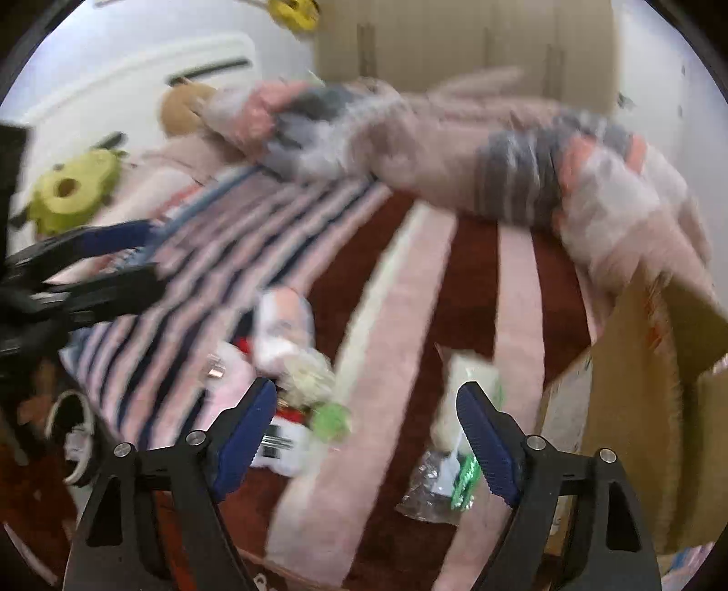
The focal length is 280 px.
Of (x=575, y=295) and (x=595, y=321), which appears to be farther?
(x=575, y=295)

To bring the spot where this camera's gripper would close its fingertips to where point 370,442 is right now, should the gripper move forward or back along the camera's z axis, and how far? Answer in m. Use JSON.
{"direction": "forward", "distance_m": 0.098}

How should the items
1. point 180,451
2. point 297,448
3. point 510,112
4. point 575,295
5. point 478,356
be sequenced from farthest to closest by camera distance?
1. point 510,112
2. point 575,295
3. point 478,356
4. point 297,448
5. point 180,451

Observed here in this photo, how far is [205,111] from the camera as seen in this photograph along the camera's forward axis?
62.6 cm

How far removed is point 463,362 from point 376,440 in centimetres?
10.4

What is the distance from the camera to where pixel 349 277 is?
0.358 m

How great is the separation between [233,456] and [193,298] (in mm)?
372

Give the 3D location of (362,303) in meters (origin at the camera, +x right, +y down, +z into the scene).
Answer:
(-0.001, -0.008, 0.327)

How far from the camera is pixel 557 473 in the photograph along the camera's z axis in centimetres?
5.3

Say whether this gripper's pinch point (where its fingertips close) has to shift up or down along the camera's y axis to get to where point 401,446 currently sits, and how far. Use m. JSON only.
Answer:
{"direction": "down", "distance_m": 0.082}

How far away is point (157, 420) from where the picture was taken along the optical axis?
245 mm

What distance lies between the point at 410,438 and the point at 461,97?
0.794 meters

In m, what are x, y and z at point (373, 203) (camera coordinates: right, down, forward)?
(0.018, -0.204, 0.508)

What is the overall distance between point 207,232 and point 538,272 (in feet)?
1.922

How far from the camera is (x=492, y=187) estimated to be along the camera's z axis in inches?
15.20

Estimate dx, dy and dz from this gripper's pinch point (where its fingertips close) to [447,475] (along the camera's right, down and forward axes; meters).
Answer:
(0.065, 0.094, 0.058)

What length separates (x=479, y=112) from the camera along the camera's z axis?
0.449 m

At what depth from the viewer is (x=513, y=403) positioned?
23.2cm

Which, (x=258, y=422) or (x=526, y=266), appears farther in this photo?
(x=526, y=266)

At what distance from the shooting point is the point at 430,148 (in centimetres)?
44.4

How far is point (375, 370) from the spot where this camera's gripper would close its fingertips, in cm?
14.5

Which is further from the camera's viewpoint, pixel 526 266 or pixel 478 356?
pixel 526 266

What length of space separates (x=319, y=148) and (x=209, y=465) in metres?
0.648

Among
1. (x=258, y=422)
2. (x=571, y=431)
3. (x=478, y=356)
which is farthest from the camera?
(x=478, y=356)

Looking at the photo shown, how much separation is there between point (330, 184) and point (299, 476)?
569 mm

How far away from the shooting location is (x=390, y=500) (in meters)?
0.192

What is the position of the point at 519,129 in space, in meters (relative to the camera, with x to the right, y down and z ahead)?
(0.316, -0.367, 0.414)
